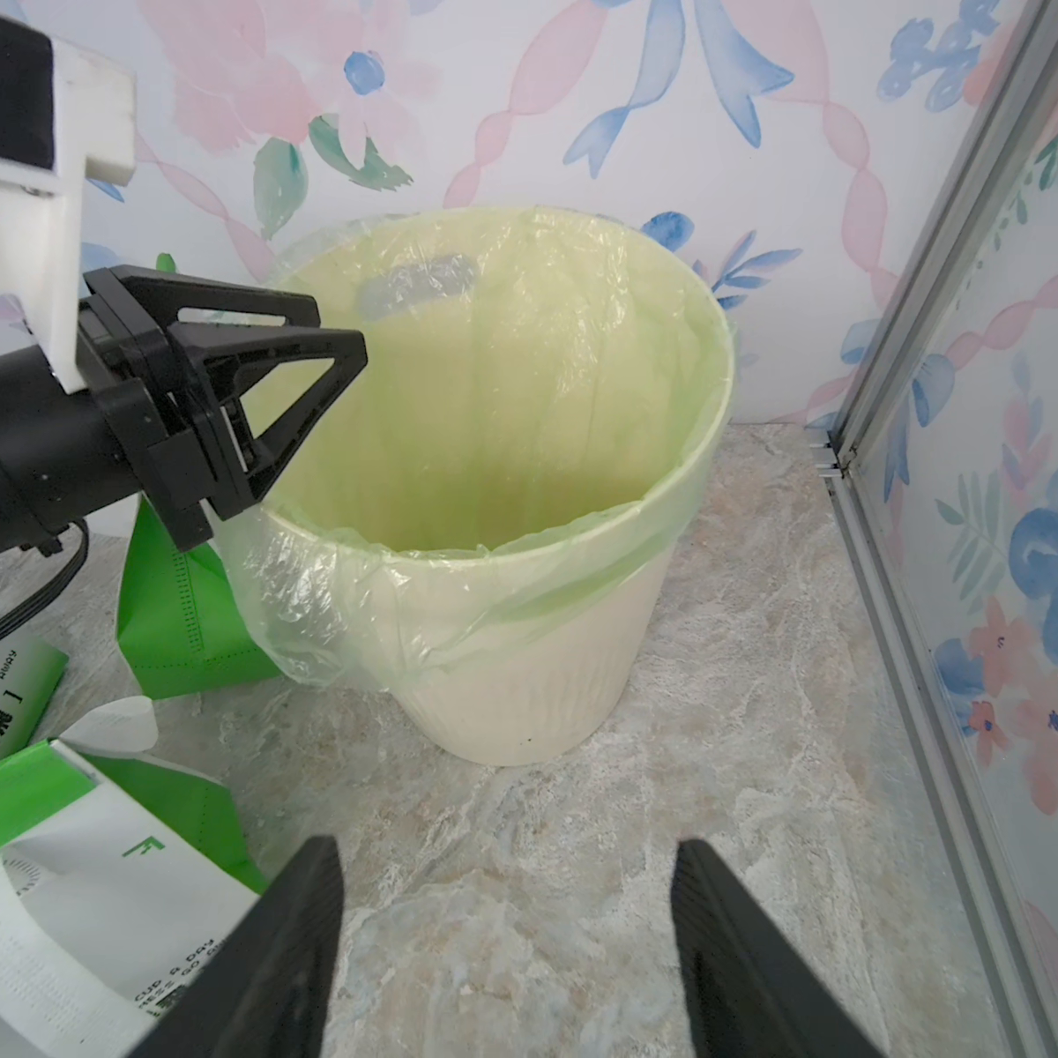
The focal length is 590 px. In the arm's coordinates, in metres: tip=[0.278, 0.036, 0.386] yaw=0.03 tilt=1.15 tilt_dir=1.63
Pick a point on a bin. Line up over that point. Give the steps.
Bin: pixel (522, 618)
Going straight down, the gripper lands at: (552, 1005)
Gap right in the picture ≈ -0.007 m
Gap up in the picture ≈ 0.102 m
Picture right, in the arm's axes = (cos(yaw), sin(yaw)) = (cos(0.03), sin(0.03)) = (1.000, 0.030)
Picture up, in the arm's axes = (-sin(yaw), cos(yaw)) = (-0.030, 1.000)
Move = gap right × picture right + gap up × picture up = -0.007 × (1.000, 0.030) + 0.102 × (-0.030, 1.000) = (-0.010, 0.102) m
New position = tip + move = (0.278, 0.036) + (-0.010, 0.102) = (0.268, 0.138) m
Distance to move = √((-0.010)² + 0.102²) = 0.102 m
Lined up to begin with (within 0.02 m)? 0.102 ≥ 0.02, so no
